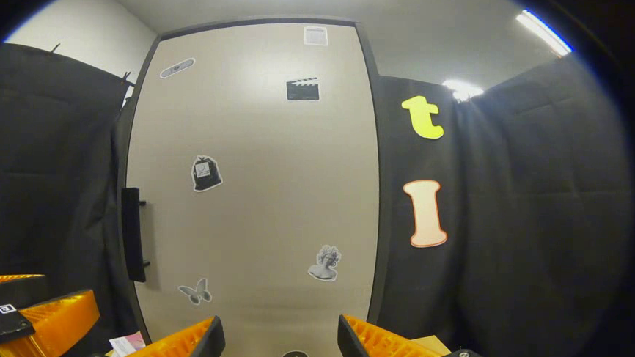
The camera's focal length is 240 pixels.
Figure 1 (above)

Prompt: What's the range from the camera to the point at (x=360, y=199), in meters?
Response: 0.278 meters

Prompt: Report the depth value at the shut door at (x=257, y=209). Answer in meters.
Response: 0.271 meters

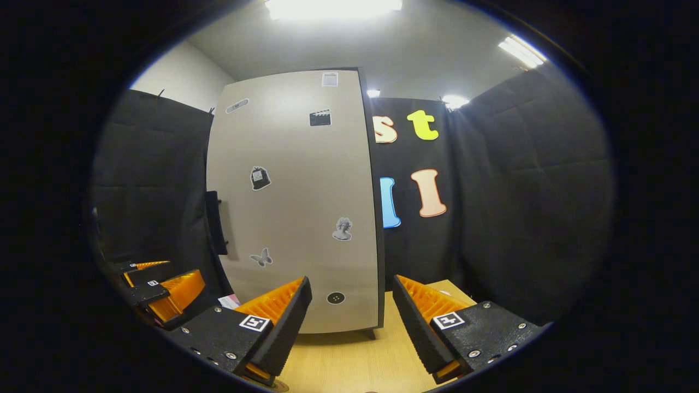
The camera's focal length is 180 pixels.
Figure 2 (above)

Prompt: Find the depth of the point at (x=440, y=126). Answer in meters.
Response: 1.106 meters

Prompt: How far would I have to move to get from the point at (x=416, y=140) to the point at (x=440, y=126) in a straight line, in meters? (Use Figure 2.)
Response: 0.297 meters

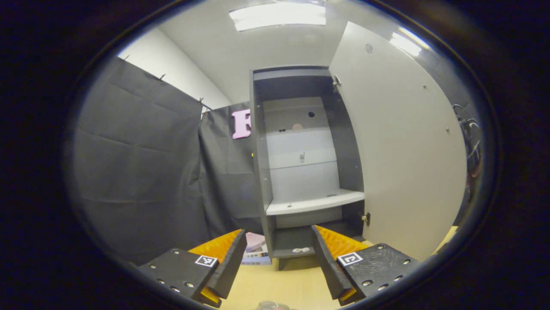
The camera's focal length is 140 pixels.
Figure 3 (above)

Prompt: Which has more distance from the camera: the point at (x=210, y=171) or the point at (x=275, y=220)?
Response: the point at (x=210, y=171)

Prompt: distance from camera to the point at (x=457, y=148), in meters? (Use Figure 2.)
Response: 1.021 meters

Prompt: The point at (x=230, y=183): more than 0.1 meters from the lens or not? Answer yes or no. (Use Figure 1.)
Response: yes

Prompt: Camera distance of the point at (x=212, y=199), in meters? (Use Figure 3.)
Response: 1.021 meters

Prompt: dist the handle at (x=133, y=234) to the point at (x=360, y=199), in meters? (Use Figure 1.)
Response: 0.294 meters

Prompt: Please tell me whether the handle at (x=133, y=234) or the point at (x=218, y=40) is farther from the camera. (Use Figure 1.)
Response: the point at (x=218, y=40)

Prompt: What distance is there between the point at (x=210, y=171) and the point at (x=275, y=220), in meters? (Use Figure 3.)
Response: 0.741 meters

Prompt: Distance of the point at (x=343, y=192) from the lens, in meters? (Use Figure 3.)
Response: 0.559 meters

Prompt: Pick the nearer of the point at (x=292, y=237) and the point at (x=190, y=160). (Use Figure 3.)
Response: the point at (x=292, y=237)

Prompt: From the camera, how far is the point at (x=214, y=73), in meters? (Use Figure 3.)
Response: 2.084 meters

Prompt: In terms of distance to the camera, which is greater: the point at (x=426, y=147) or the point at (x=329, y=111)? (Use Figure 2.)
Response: the point at (x=426, y=147)

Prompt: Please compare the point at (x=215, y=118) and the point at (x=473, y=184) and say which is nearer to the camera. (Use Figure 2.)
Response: the point at (x=215, y=118)

